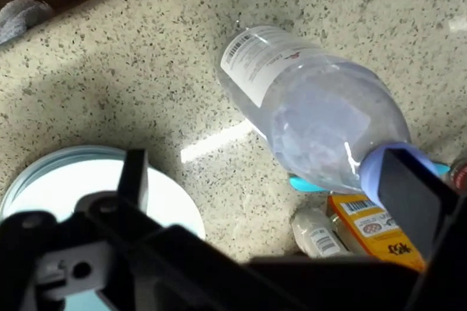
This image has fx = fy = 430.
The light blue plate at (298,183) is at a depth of 48.4 centimetres.
